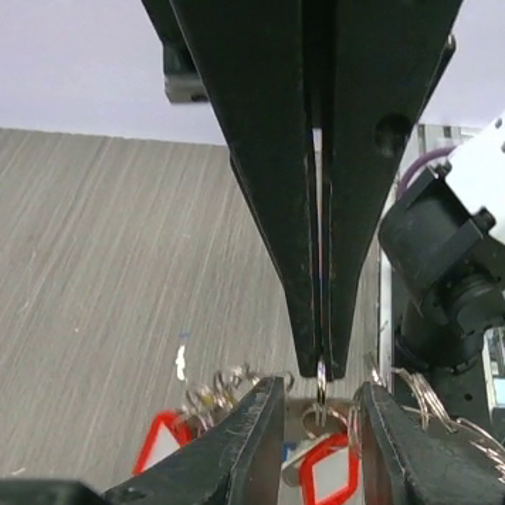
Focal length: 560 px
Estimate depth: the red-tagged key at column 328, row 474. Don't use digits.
Nineteen centimetres.
